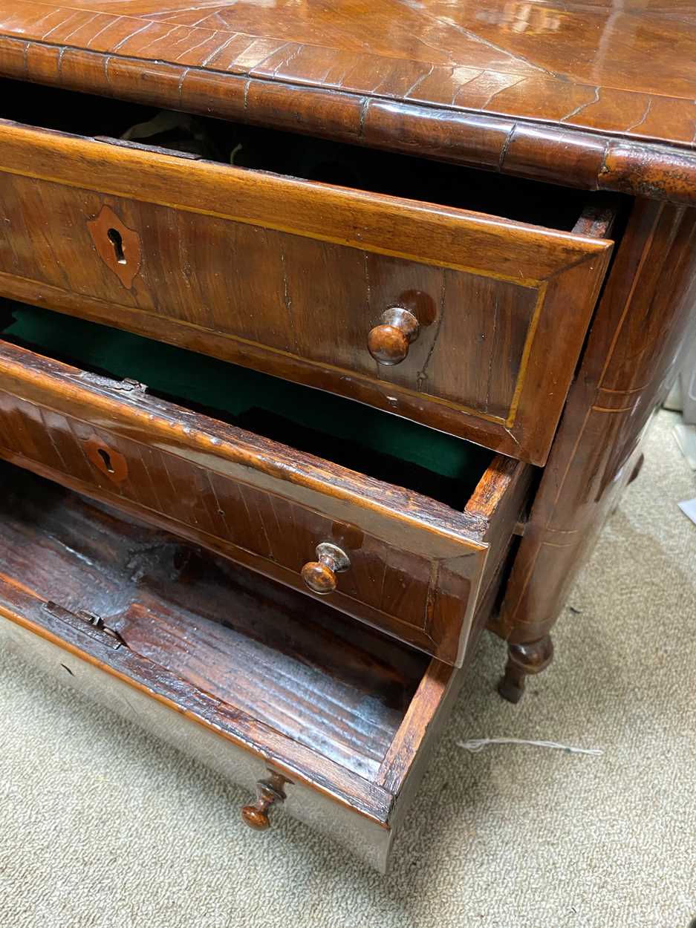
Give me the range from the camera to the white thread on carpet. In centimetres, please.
approx. 85.8 cm
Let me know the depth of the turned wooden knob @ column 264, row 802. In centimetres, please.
approx. 70.1 cm
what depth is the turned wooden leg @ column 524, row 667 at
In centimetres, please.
approx. 82.4 cm
